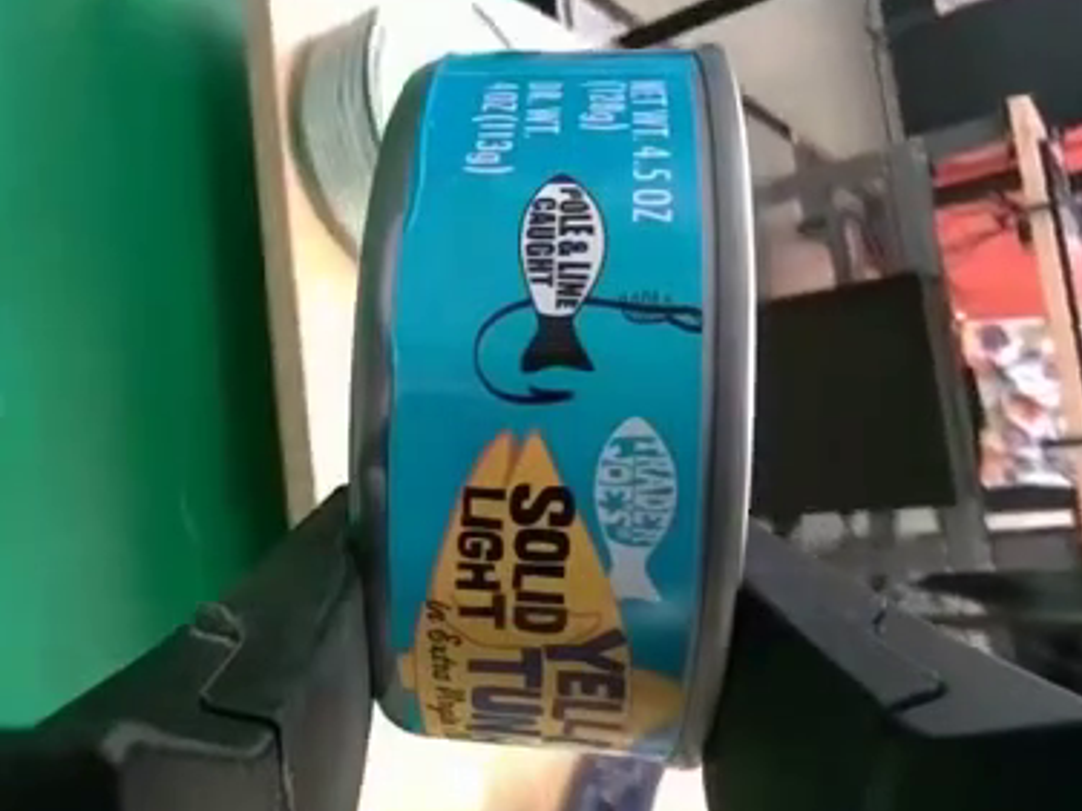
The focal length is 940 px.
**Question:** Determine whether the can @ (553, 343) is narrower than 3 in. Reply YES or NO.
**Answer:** YES.

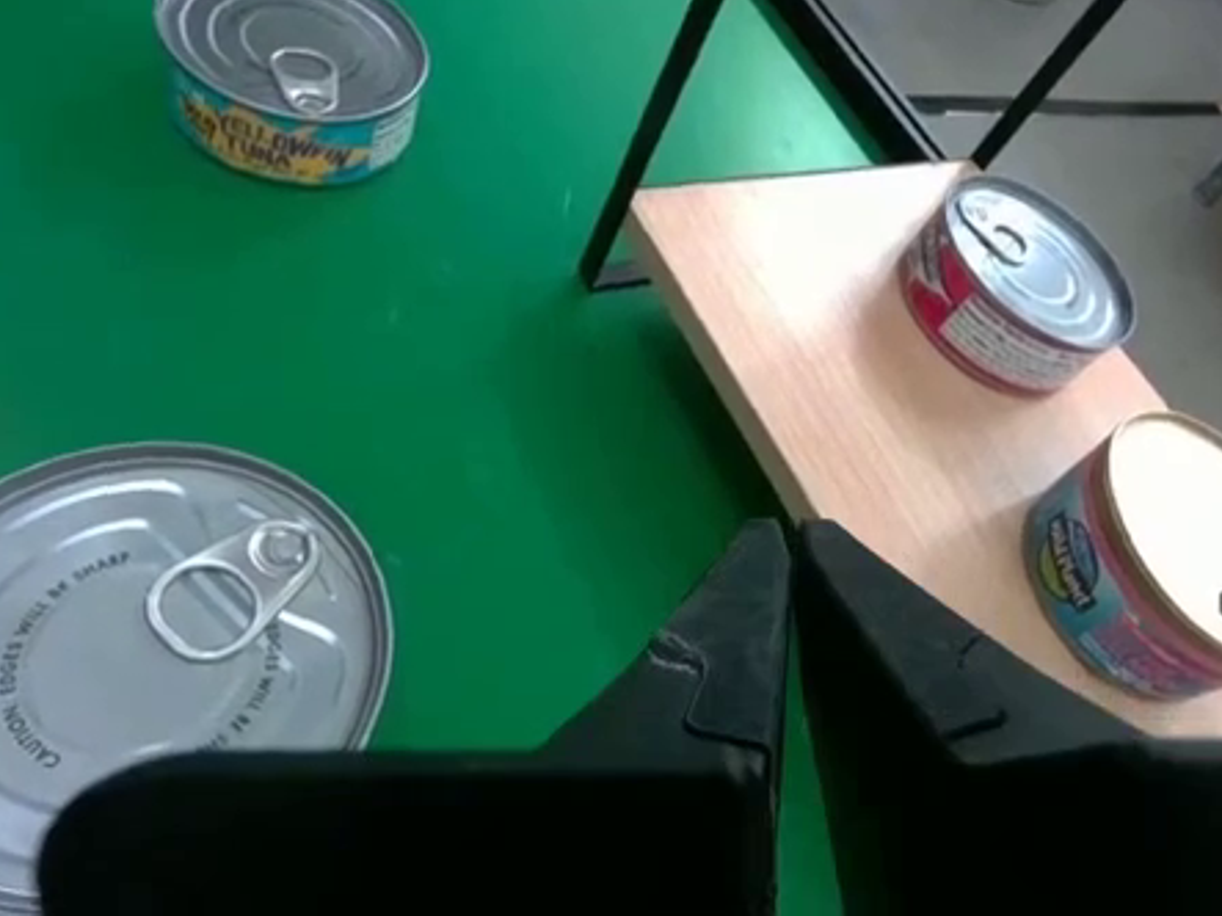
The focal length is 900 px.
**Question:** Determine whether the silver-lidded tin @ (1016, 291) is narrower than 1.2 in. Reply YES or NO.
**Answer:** NO.

